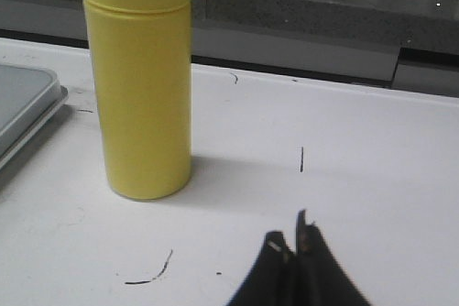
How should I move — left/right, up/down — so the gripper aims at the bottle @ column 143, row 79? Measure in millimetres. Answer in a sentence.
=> Correction is 92 millimetres left and 8 millimetres up.
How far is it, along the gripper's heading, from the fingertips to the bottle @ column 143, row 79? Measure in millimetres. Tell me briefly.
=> 176 millimetres along the approach axis.
